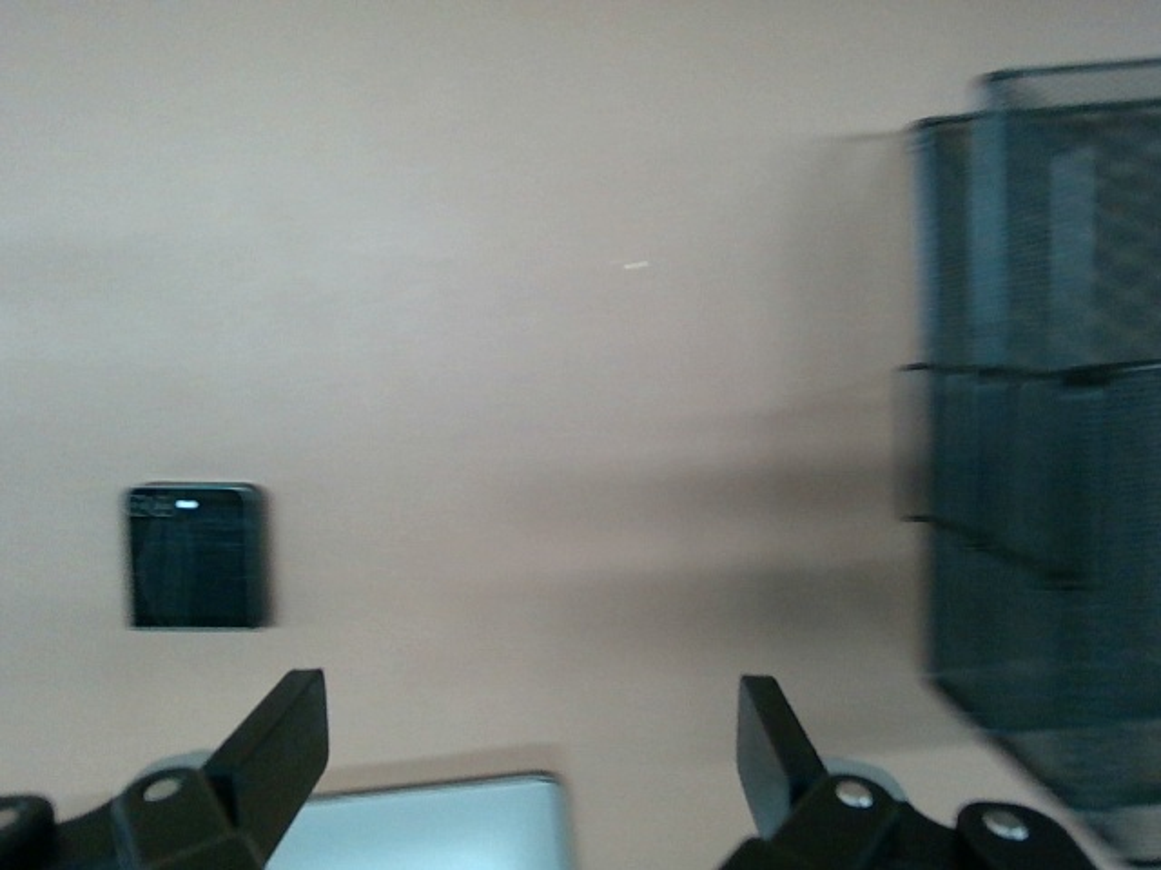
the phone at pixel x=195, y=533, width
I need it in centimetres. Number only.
7.7
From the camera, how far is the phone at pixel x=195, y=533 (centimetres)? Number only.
39.4
